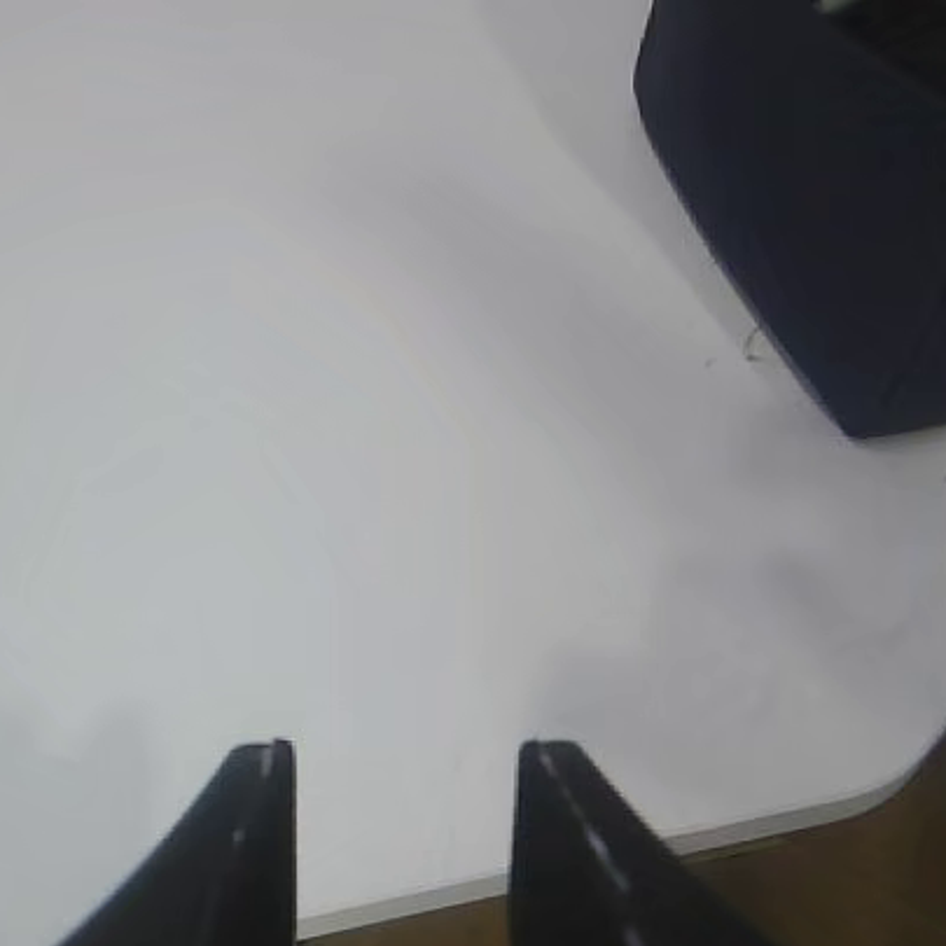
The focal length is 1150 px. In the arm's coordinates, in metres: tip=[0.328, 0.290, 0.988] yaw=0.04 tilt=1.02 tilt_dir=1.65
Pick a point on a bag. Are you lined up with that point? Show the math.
Bag: pixel (872, 211)
Going straight down, the gripper lands: below the image
Error right in the image ≈ 0.140 m
Error up in the image ≈ 0.245 m
Image right, in the arm's axes = (cos(yaw), sin(yaw)) = (cos(0.04), sin(0.04)) = (0.999, 0.040)
Image up, in the arm's axes = (-sin(yaw), cos(yaw)) = (-0.040, 0.999)
Move = error right * image right + error up * image up = 0.140 * (0.999, 0.040) + 0.245 * (-0.040, 0.999) = (0.130, 0.250) m
New position = tip + move = (0.328, 0.290) + (0.130, 0.250) = (0.458, 0.540) m
Length of the move = sqrt(0.130^2 + 0.250^2) = 0.282 m
Lined up (within 0.02 m)? 0.282 >= 0.02, so no
